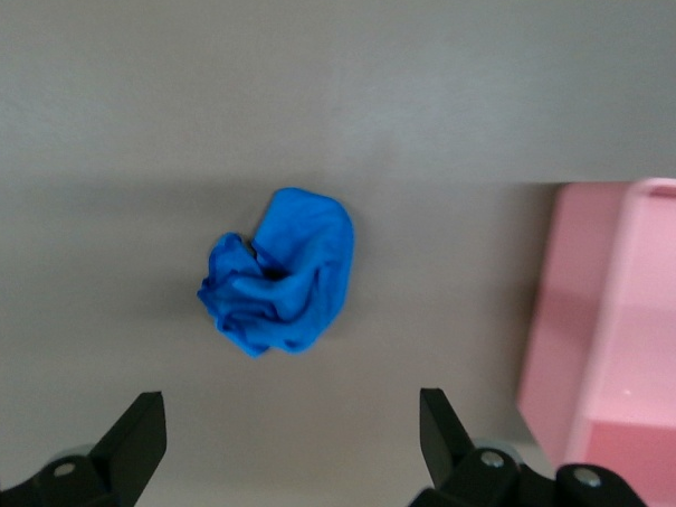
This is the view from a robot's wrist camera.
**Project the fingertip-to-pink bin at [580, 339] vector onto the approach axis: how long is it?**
5.8 inches

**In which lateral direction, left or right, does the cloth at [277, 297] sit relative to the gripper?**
left

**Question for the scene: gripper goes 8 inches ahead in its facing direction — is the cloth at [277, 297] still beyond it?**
no

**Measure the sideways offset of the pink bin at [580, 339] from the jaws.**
right: 8.0 inches

